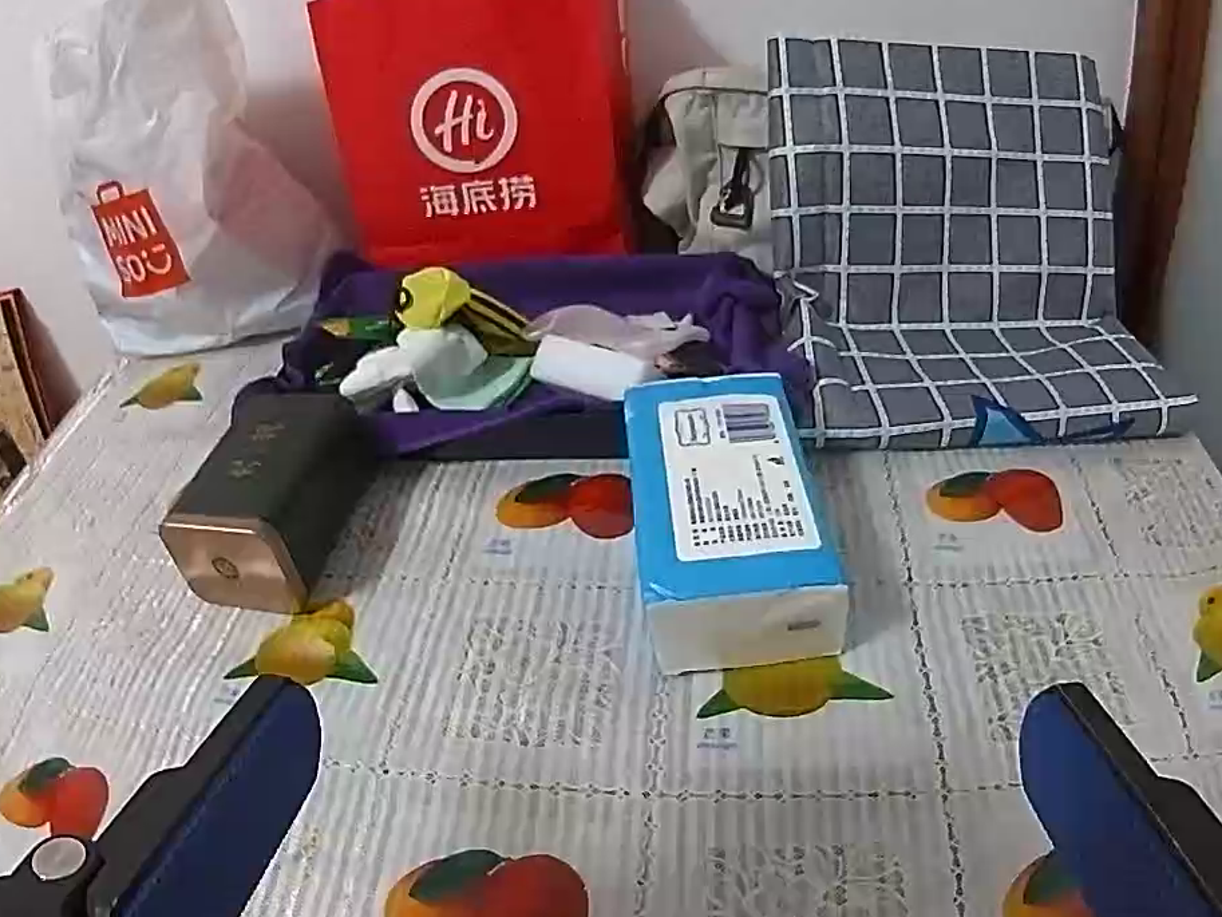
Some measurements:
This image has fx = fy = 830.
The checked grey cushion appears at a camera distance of 0.550 meters.
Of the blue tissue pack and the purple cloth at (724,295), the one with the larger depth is the purple cloth.
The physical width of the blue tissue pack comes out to 0.087 meters.
